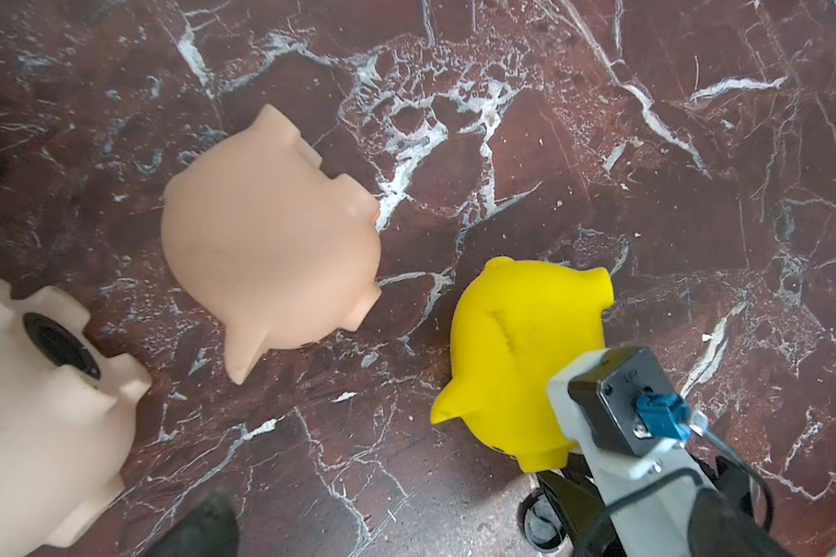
Is the peach rounded plastic piggy bank located at (269, 252) small enough across to fit a 5cm opening? Yes or no?
no
Which is the closer of the two, the bright yellow plastic piggy bank located at (515, 352) or the peach rounded plastic piggy bank located at (269, 252)?
peach rounded plastic piggy bank
